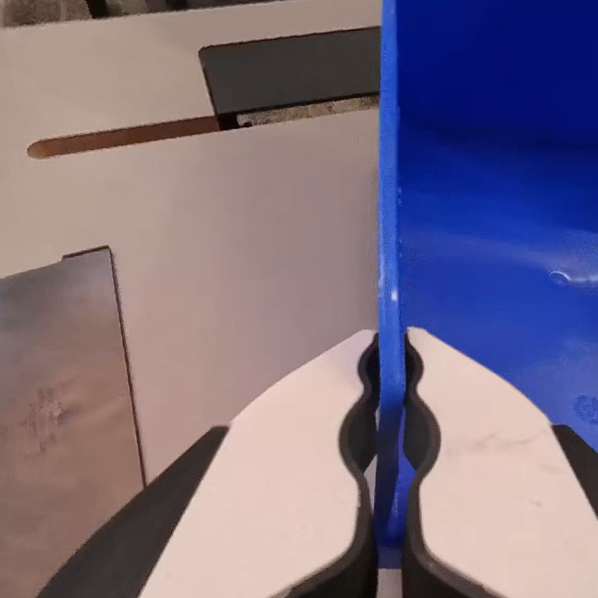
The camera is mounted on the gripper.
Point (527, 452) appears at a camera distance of 8.0 cm.
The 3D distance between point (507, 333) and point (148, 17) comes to 41.6 cm.
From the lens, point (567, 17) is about 29.4 cm away.
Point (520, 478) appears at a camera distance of 7.4 cm.
